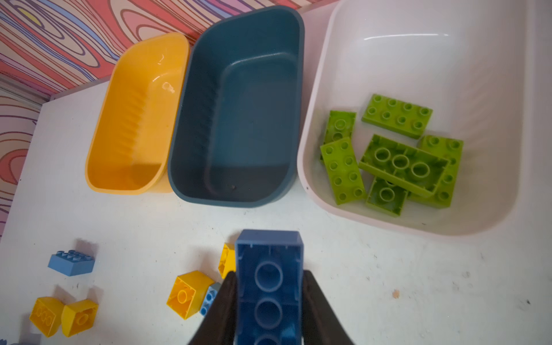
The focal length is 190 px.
Query: In the real world, how wide is the green brick located at <403, 118>?
Result: 0.035 m
Query: Can you tell me which is farther away, the blue lego located at <269, 250> or the short yellow lego located at <187, 296>?
Result: The short yellow lego
Query: Can the hand, opened 0.079 m, get around the short yellow lego located at <187, 296>? Yes or no?
Result: Yes
Query: Looking at this photo, what's the depth of the green brick located at <403, 118>?
Result: 0.216 m
Query: For the log: distance between the green brick located at <403, 118> and the short yellow lego located at <187, 296>?
Result: 0.312 m
